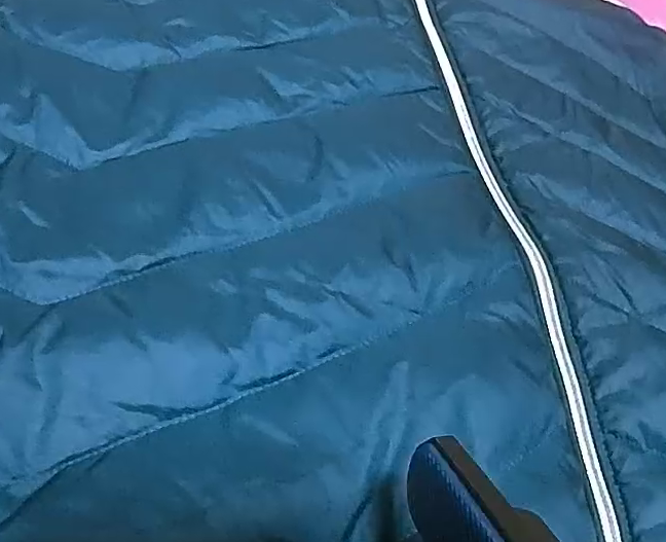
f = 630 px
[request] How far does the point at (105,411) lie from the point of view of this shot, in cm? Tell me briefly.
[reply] The point at (105,411) sits about 13.8 cm away.
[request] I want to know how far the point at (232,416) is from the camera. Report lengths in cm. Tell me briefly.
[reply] About 14.5 cm from the camera.
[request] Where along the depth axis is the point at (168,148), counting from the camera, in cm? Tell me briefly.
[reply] The camera is 20.8 cm from the point at (168,148).
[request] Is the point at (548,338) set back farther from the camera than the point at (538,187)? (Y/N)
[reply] N
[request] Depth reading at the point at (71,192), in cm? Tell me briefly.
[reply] Roughly 18.4 cm from the viewpoint.
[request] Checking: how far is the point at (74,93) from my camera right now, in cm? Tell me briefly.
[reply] Maybe 21.7 cm.
